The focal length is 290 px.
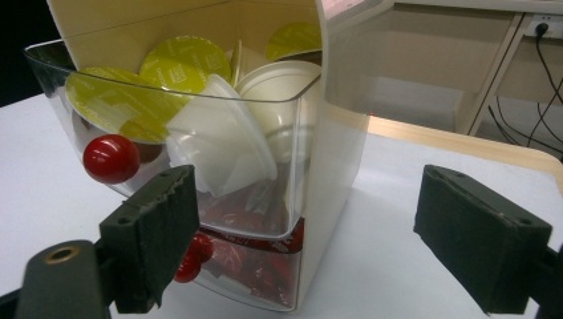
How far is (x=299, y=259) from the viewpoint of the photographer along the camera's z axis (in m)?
0.143

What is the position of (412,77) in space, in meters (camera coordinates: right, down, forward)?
(0.673, -0.418, 1.475)

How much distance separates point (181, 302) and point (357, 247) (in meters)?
0.140

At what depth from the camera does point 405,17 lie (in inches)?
52.50

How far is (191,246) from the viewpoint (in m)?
0.164

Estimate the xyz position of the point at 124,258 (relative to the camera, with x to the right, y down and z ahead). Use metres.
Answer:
(-0.034, 0.021, 0.062)

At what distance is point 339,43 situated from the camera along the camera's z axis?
0.302 feet

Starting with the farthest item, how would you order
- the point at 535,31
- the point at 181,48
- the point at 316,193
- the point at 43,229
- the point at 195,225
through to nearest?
the point at 535,31 > the point at 43,229 > the point at 181,48 > the point at 316,193 > the point at 195,225

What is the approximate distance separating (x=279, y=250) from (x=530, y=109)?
217.9 cm

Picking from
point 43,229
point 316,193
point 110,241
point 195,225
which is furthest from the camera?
point 43,229

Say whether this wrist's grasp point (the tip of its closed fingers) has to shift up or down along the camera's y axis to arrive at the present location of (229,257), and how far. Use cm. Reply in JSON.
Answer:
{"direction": "down", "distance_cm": 4.8}

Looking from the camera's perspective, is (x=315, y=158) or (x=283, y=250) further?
(x=283, y=250)

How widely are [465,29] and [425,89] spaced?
96.4cm

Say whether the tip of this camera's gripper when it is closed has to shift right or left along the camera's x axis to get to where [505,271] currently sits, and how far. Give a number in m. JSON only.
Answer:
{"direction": "right", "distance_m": 0.041}

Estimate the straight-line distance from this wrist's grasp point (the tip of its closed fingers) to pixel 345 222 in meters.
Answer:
0.162

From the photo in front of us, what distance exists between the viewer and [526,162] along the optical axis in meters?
0.365

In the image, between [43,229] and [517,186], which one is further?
[517,186]

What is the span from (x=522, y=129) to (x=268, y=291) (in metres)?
2.172

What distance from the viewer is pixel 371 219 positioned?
10.26 inches

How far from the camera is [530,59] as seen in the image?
4.038 ft

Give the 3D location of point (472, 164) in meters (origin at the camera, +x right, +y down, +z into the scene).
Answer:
(0.223, 0.006, 0.335)

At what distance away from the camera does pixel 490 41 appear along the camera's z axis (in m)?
1.258

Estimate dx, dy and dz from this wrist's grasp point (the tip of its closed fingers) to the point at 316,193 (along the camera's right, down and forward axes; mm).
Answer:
(7, 8, 14)

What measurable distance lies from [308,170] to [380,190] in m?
0.206

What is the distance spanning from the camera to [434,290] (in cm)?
20.8

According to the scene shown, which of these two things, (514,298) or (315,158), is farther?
(315,158)

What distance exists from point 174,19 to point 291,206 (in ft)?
0.473
